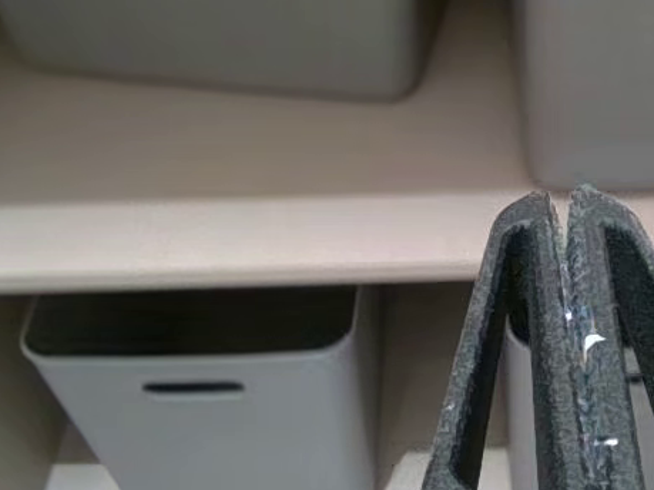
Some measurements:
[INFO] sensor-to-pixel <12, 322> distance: 91.7 cm.
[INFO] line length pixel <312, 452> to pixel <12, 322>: 31.6 cm.
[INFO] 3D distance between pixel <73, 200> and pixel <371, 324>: 25.5 cm.
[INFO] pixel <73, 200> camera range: 68.8 cm.
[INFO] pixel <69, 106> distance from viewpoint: 76.3 cm.
